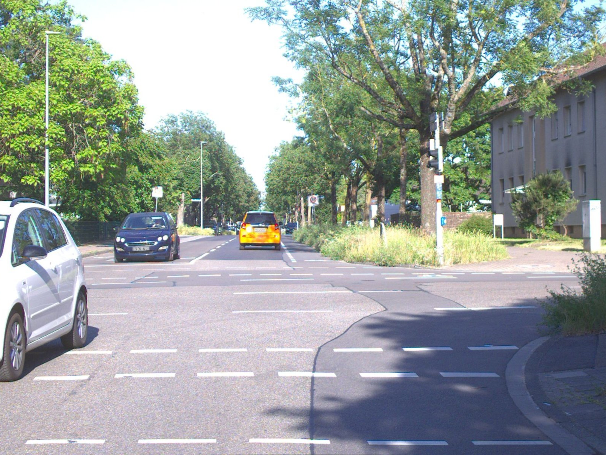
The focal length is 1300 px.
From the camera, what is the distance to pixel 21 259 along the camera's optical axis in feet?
38.2

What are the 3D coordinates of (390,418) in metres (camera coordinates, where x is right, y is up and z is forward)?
(0.62, -1.35, 9.23)

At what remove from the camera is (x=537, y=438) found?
8631 mm

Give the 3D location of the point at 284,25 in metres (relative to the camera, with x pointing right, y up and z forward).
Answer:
(-0.57, 6.02, 39.00)

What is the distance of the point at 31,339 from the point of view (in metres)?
11.3

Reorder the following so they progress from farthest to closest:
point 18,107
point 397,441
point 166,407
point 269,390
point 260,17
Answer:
point 18,107 → point 260,17 → point 269,390 → point 166,407 → point 397,441

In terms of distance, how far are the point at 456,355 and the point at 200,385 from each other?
3198 millimetres

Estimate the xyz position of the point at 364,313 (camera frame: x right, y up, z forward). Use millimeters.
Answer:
(882, -1214, 18597)

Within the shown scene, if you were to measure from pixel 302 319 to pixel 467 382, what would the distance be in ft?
20.0

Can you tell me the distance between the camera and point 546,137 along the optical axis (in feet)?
211

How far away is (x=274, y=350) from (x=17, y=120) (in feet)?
127

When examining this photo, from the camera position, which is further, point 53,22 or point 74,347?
point 53,22

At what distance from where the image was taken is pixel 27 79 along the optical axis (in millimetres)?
52778

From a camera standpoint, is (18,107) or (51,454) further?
(18,107)

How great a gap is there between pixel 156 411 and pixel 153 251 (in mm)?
27684

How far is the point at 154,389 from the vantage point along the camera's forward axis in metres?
10.5

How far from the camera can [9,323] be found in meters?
11.0

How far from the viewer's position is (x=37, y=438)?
851 centimetres

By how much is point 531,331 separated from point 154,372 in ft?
17.5

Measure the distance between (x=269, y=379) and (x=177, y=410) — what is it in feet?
5.66

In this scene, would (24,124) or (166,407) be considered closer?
(166,407)

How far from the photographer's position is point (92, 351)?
44.2 feet

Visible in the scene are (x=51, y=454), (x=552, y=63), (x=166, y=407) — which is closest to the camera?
(x=51, y=454)
